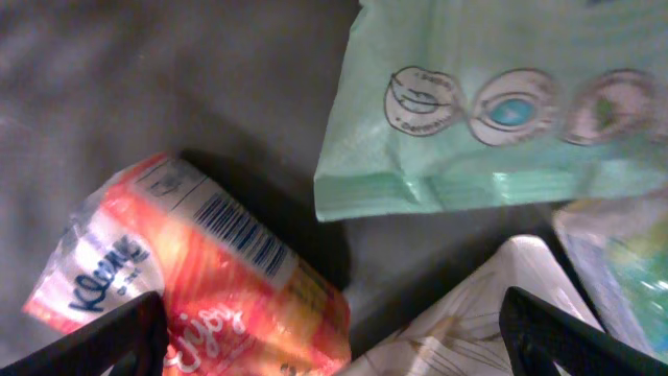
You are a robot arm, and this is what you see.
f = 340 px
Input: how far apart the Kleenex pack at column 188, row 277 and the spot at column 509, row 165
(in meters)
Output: approximately 0.075 m
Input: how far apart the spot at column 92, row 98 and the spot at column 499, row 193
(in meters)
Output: approximately 0.108 m
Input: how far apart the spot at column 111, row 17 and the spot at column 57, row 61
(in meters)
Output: approximately 0.020 m
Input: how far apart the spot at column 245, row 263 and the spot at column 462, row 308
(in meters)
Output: approximately 0.067 m
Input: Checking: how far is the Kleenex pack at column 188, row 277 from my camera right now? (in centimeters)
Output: approximately 8.1 cm
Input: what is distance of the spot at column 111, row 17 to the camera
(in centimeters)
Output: approximately 8.7 cm
